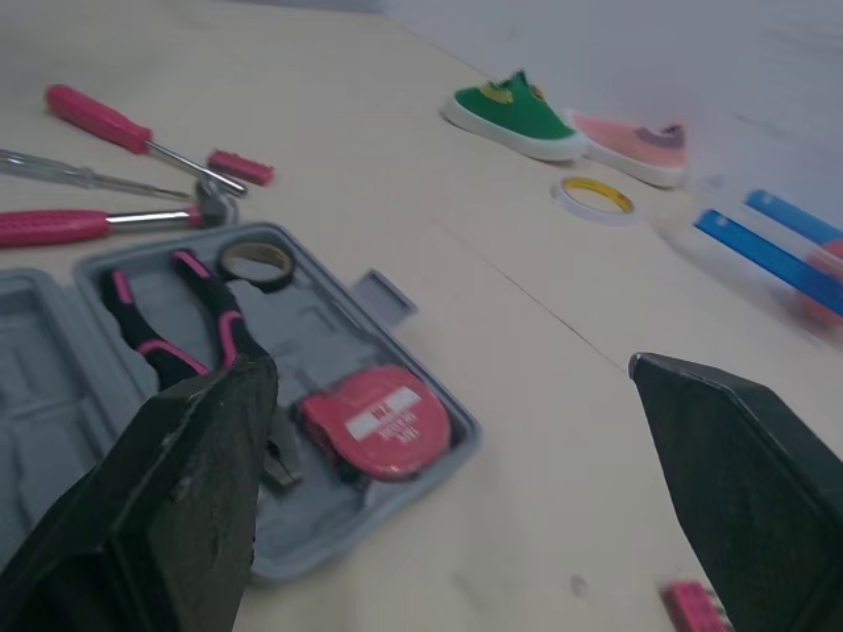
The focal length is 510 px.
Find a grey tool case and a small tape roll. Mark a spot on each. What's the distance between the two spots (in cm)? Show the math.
Grey tool case: pixel (74, 382), depth ~ 21.9 cm
Small tape roll: pixel (625, 216), depth ~ 51.9 cm
Offset across the image ~ 38.0 cm
Depth offset = 51.9 - 21.9 = 30.0 cm
Distance = sqrt(offset across the image**2 + depth offset**2) = sqrt(38.0**2 + 30.0**2) = 48.4 cm
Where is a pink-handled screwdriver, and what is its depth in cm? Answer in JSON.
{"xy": [69, 104], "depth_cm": 38.6}
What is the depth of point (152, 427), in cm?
6.4
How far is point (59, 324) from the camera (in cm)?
23.1
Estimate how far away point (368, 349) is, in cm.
27.7
